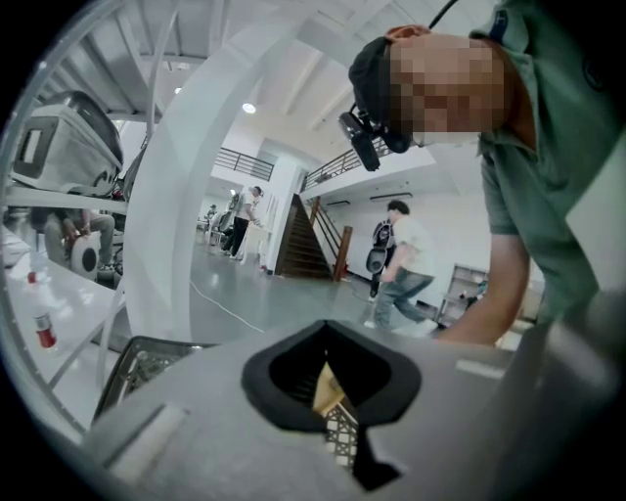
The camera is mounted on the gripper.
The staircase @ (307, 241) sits 3.97 m from the camera.
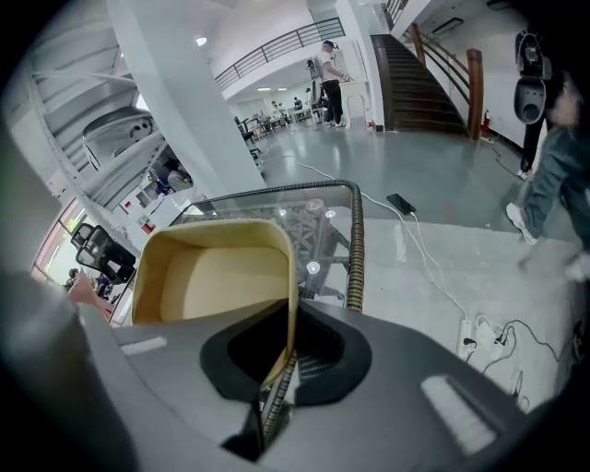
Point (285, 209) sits 0.28 m from the camera.
